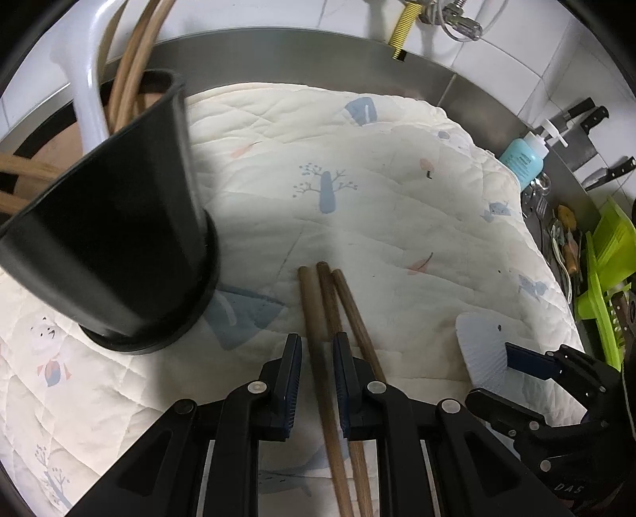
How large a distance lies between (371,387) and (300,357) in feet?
0.132

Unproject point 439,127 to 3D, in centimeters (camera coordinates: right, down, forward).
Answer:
(18.7, -23.2, 29.7)

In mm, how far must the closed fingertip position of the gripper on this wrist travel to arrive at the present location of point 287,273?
46

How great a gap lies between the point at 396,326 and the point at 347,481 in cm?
9.9

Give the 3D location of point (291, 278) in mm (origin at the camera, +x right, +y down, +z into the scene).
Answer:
(-17, 1, 149)

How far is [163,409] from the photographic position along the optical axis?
0.319 feet

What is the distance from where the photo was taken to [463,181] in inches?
9.85

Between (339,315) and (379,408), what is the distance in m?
0.076

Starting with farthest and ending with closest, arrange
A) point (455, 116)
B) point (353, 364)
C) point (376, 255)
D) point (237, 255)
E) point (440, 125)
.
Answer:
point (455, 116), point (440, 125), point (376, 255), point (237, 255), point (353, 364)

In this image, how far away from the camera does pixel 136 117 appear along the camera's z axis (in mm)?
39

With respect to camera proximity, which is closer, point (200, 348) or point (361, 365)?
point (361, 365)

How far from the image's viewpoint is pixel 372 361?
0.436ft

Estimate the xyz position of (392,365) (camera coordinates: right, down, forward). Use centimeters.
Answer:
(4.4, 5.3, 13.6)

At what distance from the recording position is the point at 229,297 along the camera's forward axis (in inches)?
5.33

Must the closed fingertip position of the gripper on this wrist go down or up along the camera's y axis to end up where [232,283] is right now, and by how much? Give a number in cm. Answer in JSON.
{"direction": "up", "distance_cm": 3.0}

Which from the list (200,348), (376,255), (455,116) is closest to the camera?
(200,348)

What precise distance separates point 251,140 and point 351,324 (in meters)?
0.183

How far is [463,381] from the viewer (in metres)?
0.138

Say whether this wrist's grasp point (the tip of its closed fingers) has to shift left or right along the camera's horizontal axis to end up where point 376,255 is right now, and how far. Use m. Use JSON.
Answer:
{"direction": "right", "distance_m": 0.041}

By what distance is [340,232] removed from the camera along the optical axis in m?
0.172

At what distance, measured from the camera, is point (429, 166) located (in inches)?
9.60

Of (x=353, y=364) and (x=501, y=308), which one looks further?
(x=501, y=308)

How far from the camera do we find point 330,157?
0.685ft

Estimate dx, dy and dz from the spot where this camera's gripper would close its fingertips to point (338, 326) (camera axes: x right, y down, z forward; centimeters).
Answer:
(1.1, -0.6, 0.8)

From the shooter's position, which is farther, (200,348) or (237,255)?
(237,255)

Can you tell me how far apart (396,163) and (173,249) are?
0.227 m

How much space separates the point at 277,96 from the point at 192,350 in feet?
0.738
